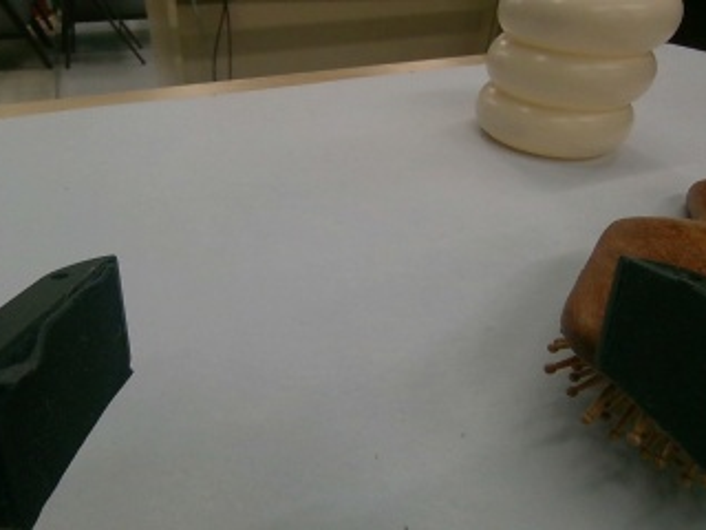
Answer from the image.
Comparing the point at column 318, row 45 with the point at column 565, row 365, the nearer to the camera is the point at column 565, row 365.
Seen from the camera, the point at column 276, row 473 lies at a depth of 0.138m.
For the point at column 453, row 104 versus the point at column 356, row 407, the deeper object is the point at column 453, row 104.
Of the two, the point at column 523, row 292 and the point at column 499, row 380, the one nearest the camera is the point at column 499, row 380.
